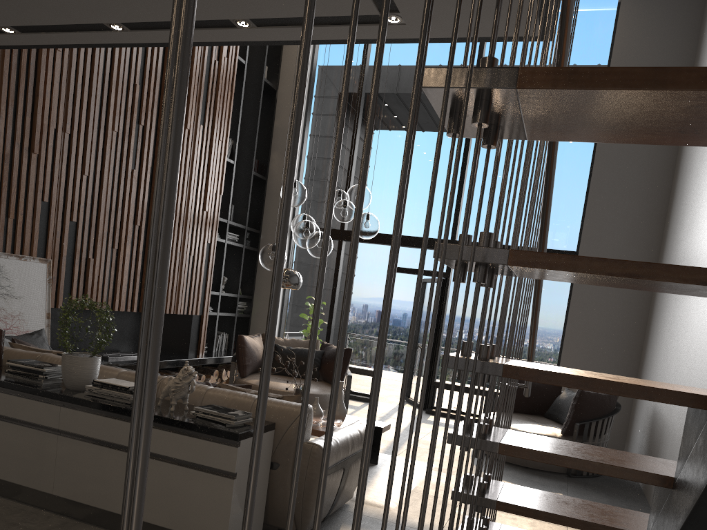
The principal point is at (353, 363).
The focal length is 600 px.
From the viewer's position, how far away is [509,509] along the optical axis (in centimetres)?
182

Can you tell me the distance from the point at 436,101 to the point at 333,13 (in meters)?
2.02

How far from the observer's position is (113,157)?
20.1 ft

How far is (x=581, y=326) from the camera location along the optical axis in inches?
314

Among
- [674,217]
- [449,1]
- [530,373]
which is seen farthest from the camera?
[674,217]

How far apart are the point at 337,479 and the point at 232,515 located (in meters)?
0.79

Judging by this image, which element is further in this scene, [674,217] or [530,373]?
[674,217]

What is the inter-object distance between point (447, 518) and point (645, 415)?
11.2 ft

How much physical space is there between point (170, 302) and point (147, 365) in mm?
7459

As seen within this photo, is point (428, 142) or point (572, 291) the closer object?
point (572, 291)

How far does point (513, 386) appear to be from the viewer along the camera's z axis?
2435 mm

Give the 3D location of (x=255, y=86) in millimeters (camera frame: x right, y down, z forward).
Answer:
(-1433, -4060, 8862)

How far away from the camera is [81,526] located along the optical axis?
3343 millimetres

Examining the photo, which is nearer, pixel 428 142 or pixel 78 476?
pixel 78 476

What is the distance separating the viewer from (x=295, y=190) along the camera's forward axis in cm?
530

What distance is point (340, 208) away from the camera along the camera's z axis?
4.88 metres

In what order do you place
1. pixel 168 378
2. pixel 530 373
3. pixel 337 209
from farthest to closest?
pixel 337 209 > pixel 168 378 > pixel 530 373

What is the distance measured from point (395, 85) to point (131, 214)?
4.62 metres

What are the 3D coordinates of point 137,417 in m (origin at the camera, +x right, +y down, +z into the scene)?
(-0.12, 0.03, 0.35)

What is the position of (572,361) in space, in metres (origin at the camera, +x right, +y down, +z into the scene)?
(2.91, -0.03, 8.03)

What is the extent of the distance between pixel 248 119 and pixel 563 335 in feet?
18.0

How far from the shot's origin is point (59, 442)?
3423 millimetres

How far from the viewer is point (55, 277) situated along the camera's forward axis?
568cm
